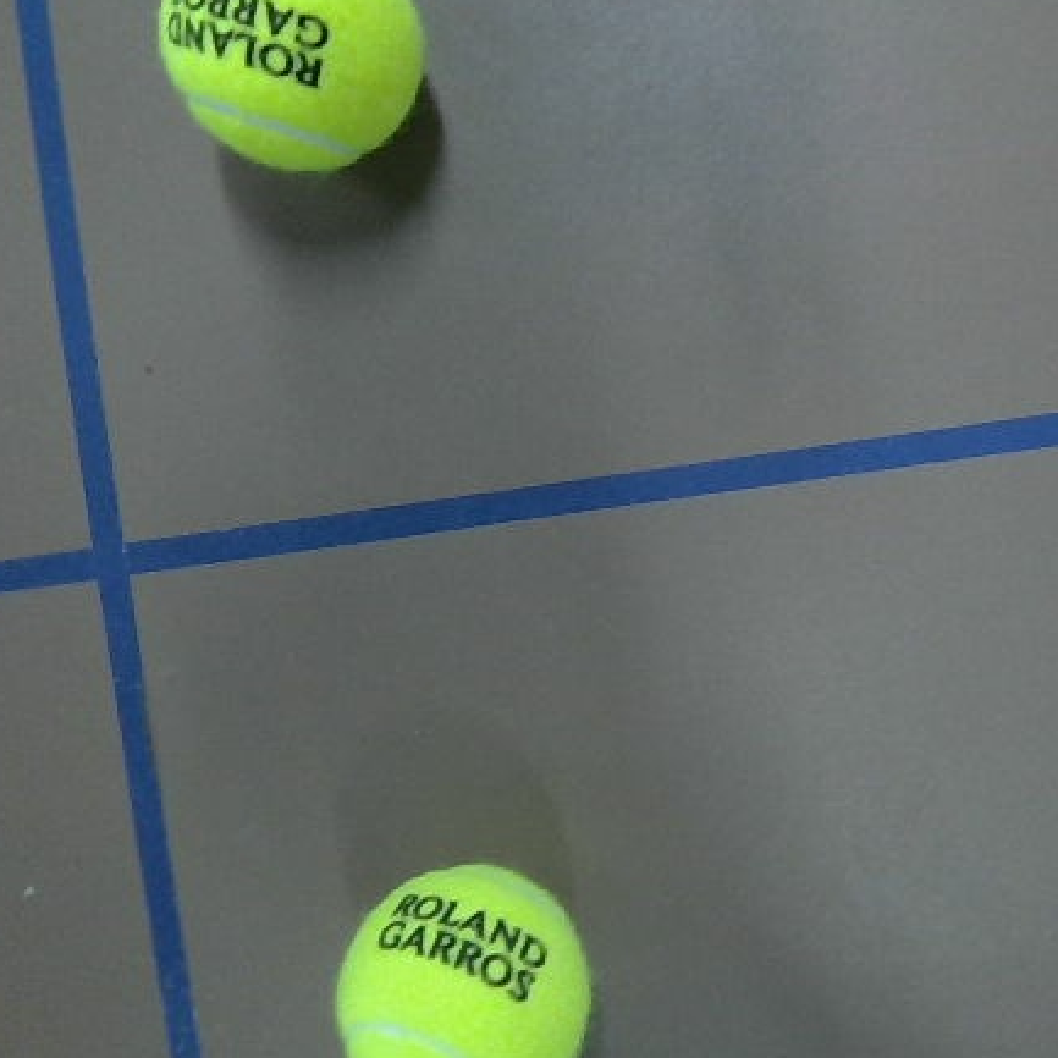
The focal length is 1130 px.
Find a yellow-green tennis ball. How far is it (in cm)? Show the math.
Location: (291, 40)
Opposite edges: (162, 50), (423, 50)
Size in pixels = 423 - 162 = 261 px
Actual size ≈ 6.7 cm
Distance from the camera = focal length * actual size / size in pixels = 1130 * 6.7 / 261 = 29.0 cm
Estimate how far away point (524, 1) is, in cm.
34.2
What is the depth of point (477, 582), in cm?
34.8
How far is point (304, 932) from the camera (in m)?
0.352
